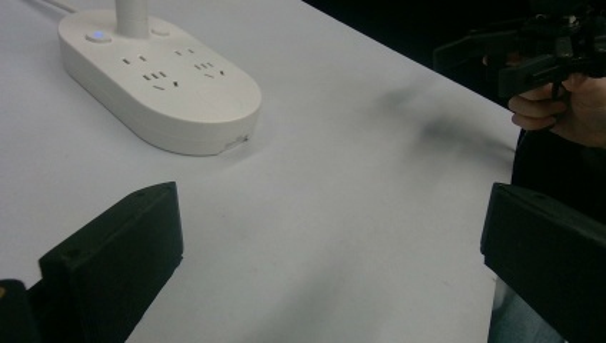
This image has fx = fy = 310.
Prompt: What's the extra depth of point (406, 189) beyond point (322, 219)? (Unit: centimetres) Roughly is fine. Spell it out.
Response: six centimetres

Prompt: What's the extra depth of point (550, 29) beyond point (112, 53)? (Unit: centimetres) Roughly is fine. Spell it out.
Response: five centimetres

Prompt: What's the extra depth of point (292, 150) beyond point (153, 112)? (Unit: centimetres) Roughly is fine. Spell it out.
Response: six centimetres

Prompt: i need the depth for point (540, 260)
(Unit: centimetres) Roughly is fine. Spell it out.
Response: seven centimetres

Prompt: Estimate the distance that separates point (550, 29) and point (540, 260). (Unit: centimetres) Roughly is fine. Spell it out.
Response: thirty centimetres

